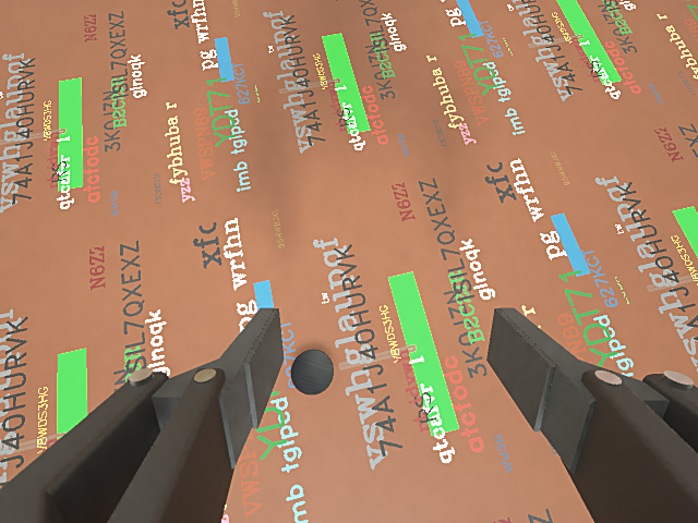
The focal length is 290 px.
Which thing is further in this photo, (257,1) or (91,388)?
(257,1)

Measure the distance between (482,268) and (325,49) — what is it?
169 millimetres

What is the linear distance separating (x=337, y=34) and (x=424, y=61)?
2.38 inches

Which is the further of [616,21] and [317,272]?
[616,21]

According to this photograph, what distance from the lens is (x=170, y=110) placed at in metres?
0.177

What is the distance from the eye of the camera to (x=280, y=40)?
192mm

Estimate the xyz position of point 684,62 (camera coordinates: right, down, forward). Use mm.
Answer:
(219, -130, 192)

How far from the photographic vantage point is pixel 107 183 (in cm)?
16.5

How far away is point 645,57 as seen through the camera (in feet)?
0.632

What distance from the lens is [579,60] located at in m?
0.191

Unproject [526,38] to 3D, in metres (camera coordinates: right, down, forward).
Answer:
(0.118, -0.148, 0.195)

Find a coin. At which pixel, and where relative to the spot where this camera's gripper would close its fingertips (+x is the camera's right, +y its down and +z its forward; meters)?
(312, 372), offset (-0.031, 0.026, 0.031)

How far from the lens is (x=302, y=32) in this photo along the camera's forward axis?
19.4 cm

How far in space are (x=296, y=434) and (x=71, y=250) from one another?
150 mm

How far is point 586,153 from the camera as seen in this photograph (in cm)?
17.4

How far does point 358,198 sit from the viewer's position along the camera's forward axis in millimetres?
165

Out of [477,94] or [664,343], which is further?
[477,94]

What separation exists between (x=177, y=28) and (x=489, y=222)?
0.234 metres
